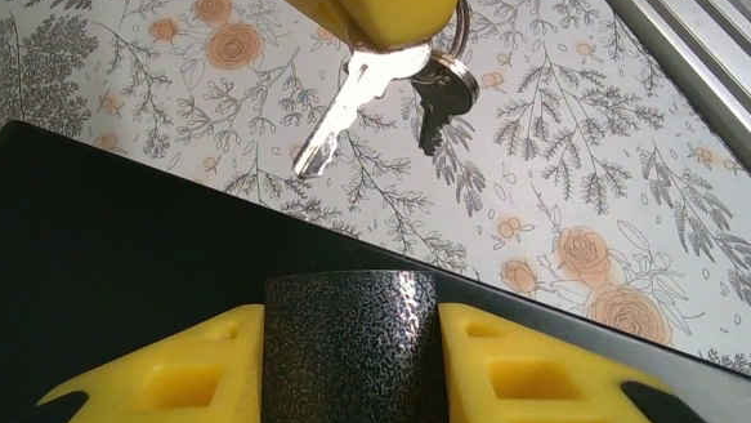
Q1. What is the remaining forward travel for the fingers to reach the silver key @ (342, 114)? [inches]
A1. Around 0.4in to go.

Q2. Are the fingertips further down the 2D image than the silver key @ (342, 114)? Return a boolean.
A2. True.

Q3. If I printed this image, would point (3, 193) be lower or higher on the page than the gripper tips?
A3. In the image, point (3, 193) appears higher than the gripper tips.

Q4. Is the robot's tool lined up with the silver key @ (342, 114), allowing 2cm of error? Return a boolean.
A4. false

